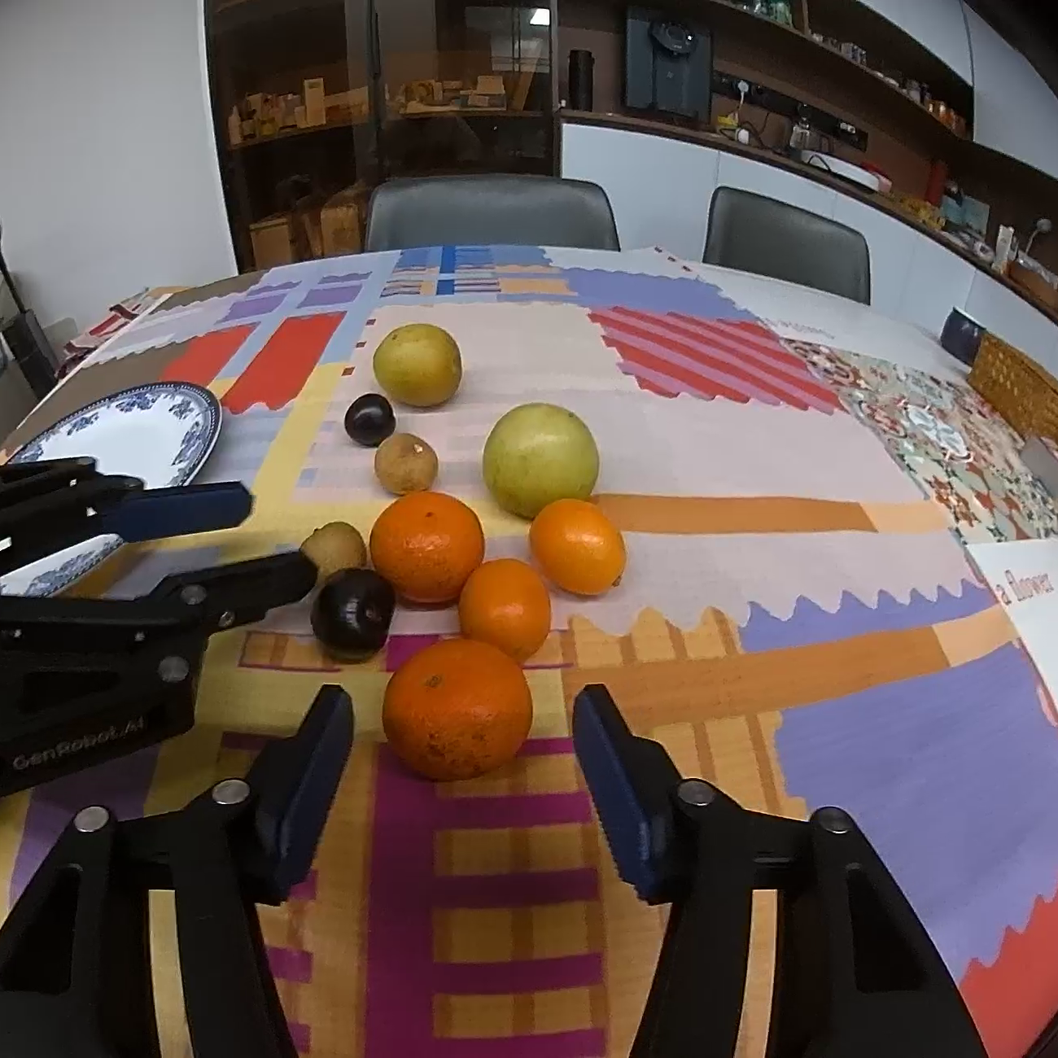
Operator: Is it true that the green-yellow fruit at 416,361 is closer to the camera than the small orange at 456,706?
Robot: No
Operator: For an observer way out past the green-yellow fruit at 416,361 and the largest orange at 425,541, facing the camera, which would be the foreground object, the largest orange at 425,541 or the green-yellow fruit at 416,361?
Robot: The green-yellow fruit
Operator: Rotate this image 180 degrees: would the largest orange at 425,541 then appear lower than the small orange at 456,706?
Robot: Yes
